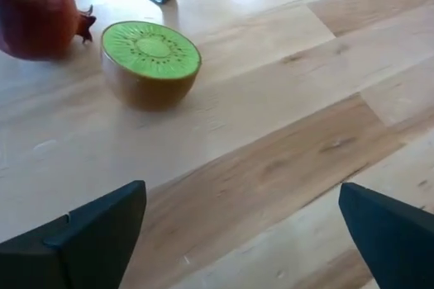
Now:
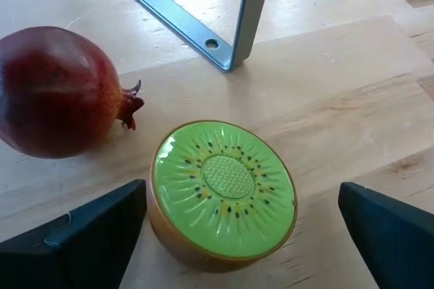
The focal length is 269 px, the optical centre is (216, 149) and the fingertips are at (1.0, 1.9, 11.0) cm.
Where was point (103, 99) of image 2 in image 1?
[65, 10]
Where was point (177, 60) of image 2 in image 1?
out of view
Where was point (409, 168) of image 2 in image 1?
[296, 60]
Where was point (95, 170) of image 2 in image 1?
[65, 73]
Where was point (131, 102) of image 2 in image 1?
[86, 20]
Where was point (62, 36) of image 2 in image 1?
out of view
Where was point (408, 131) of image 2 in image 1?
[297, 37]
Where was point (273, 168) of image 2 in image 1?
[185, 47]
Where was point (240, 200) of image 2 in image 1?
[161, 57]
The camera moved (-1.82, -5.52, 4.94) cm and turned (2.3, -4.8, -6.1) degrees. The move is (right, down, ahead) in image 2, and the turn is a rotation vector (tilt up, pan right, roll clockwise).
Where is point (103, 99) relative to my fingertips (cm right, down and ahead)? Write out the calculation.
Same point in image 1: (65, 10)
Lens distortion: small
Corrected for the turn = (65, 10) rotated by (-2.3, 4.8, 6.1) degrees = (110, 15)
Disparity in y = 15 - 99 = -84 px
Pixels from centre = 15 - 149 = -134 px
Depth = (focal length × move down - pixels from centre × move ahead) / disparity = (269 × (-5.52) - (-134) × 4.94) / (-84) = (-1484.88 - (-661.96)) / (-84) = -822.92 / (-84) = 9.8 cm
Right of the camera = (x - centre x) × depth / focal length = (103 - 216) × 9.8 / 269 = -4.1 cm
Down from the camera = (y - centre y) × depth / focal length = (99 - 149) × 9.8 / 269 = -1.8 cm
Offset = (right, down, depth) - fingertips = (-4.1, -1.8, 9.8) - (1.0, 1.9, 11.0) = (-5.1, -3.7, -1.2) cm
Between the fingers? no
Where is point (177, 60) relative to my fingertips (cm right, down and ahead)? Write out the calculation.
Same point in image 1: out of view, so can't triangulate
Estimated depth ≈ 14.2 cm
Right of the camera = (x - centre x) × depth / focal length = (177 - 216) × 14.2 / 269 = -2.1 cm
Down from the camera = (y - centre y) × depth / focal length = (60 - 149) × 14.2 / 269 = -4.7 cm
Offset = (right, down, depth) - fingertips = (-2.1, -4.7, 14.2) - (1.0, 1.9, 11.0) = (-3.1, -6.6, 3.2) cm
Between the fingers? no
